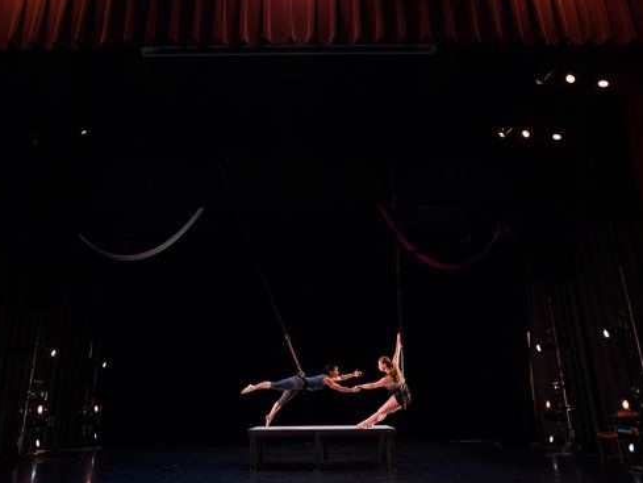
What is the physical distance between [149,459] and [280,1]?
5802 millimetres

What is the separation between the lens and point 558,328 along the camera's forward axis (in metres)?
7.84

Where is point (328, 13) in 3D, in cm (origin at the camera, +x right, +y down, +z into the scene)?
(4, -163, 392)

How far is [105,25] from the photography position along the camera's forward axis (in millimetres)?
3761

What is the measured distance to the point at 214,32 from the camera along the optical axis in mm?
3827

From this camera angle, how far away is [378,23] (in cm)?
385

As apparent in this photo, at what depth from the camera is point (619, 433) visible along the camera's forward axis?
5.63 metres

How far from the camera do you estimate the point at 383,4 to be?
3.97 meters

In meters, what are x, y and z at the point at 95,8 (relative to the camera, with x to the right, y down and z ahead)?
(-1.62, -1.67, 3.85)

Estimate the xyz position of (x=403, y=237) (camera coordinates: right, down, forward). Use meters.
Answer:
(1.14, -0.06, 7.72)

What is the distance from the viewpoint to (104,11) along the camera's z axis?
381cm

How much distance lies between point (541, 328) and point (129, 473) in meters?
6.27

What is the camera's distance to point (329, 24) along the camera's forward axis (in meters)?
3.88

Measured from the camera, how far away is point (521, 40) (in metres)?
3.91

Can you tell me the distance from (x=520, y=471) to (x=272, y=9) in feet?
15.9

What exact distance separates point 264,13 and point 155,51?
2013 mm

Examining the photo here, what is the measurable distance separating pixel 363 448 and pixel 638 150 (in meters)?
6.71
